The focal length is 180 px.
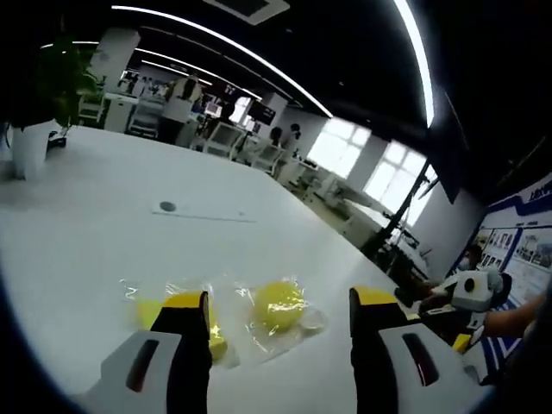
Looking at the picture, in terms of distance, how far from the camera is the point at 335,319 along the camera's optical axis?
0.304 m

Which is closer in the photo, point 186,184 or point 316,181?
point 186,184

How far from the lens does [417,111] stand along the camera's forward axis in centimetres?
257.8

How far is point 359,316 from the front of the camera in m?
0.069

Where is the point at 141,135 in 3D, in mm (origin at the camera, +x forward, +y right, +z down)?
(2014, -2090, -1072)

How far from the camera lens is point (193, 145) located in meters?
2.578

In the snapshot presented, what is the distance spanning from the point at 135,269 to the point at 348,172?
5290 millimetres

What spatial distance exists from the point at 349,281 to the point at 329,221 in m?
3.549

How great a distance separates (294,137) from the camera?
3.454m

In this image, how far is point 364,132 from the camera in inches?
183.48

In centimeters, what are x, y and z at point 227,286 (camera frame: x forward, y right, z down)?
(26.9, -8.5, 13.0)

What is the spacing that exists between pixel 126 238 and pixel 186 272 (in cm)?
12.5

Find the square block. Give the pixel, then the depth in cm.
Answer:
[145, 310], 12.7 cm

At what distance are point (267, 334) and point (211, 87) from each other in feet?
11.402

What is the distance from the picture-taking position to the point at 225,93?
2751 mm

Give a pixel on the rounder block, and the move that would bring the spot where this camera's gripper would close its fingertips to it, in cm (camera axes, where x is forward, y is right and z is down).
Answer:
(278, 304), offset (11.5, 0.0, 9.0)

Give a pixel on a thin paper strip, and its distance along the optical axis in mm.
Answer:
(203, 213), 423 mm

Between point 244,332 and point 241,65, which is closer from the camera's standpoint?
point 244,332

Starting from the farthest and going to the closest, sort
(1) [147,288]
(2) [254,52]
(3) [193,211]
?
(2) [254,52], (3) [193,211], (1) [147,288]

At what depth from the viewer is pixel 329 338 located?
0.253m
